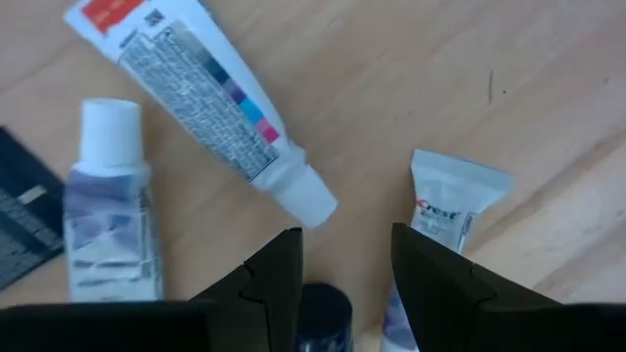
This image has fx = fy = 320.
[request] Answer right or left: where is the Crest tube at (x=445, y=209) relative to the white cap at (x=111, y=135) in the photo?
[reply] right
[request] Relative to the dark cap at (x=325, y=315), is the Crest tube at (x=445, y=209) on the left or the right in the image?
[reply] right
[request] If the Crest tube at (x=445, y=209) were slid to the printed label at (x=201, y=93), which way would it move in the image, down or up?
[reply] up
[request] Horizontal position check: is the printed label at (x=201, y=93) right or left of the dark cap at (x=325, y=315) in the image?
[reply] left
[request] Please state whether the dark cap at (x=325, y=315) is down or up from the white cap at (x=111, y=135) in the image frame.
[reply] down
[request] Is the printed label at (x=201, y=93) narrower than a width of 3.3cm?
[reply] yes
